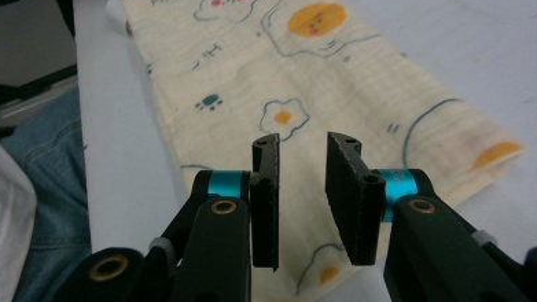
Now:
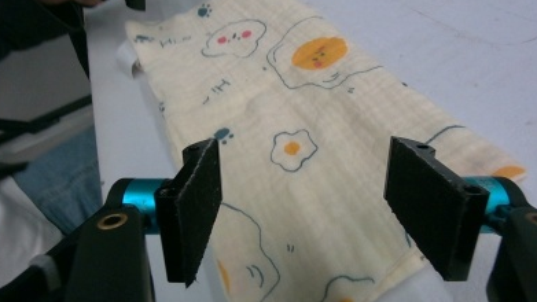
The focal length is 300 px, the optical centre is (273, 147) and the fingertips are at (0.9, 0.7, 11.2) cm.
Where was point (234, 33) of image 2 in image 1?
out of view
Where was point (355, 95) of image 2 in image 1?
[350, 64]
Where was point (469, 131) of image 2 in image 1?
[467, 105]
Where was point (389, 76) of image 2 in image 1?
[387, 45]
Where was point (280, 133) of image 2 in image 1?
[271, 102]
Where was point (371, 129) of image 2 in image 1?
[366, 100]
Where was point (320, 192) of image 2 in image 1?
[309, 162]
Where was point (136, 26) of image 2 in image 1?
out of view
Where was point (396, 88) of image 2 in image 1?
[394, 58]
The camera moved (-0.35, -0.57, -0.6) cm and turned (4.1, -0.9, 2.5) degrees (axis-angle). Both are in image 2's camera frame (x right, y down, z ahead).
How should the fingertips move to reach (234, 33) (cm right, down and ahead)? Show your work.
In image 1: out of view, so can't triangulate
Estimated depth ≈ 25.6 cm
Right of the camera = (x − centre x) × depth / focal length = (234 − 273) × 25.6 / 300 = -3.3 cm
Down from the camera = (y − centre y) × depth / focal length = (33 − 147) × 25.6 / 300 = -9.7 cm
From the fingertips = (right, down, depth) − fingertips = (-3.3, -9.7, 25.6) − (0.9, 0.7, 11.2) = (-4.2, -10.4, 14.4) cm
Would the fingertips close on that exact spot? no
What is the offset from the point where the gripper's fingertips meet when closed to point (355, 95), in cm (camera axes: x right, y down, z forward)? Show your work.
In image 1: (350, 64)
Lens distortion: small
Corrected for the turn = (350, 64) rotated by (-4.1, 0.9, -2.5) degrees = (350, 83)
Disparity in y = 83 − 95 = -12 px
Pixels from centre = 83 − 147 = -64 px
Depth = (focal length × move down − pixels from centre × move ahead) / disparity = (300 × (-0.57) − (-64) × (-0.6)) / (-12) = (-171 − 38.4) / (-12) = -209.4 / (-12) = 17.4 cm
Right of the camera = (x − centre x) × depth / focal length = (355 − 273) × 17.4 / 300 = 4.8 cm
Down from the camera = (y − centre y) × depth / focal length = (95 − 147) × 17.4 / 300 = -3.0 cm
From the fingertips = (right, down, depth) − fingertips = (4.8, -3.0, 17.4) − (0.9, 0.7, 11.2) = (3.9, -3.7, 6.2) cm
Would the fingertips close on that exact spot? no
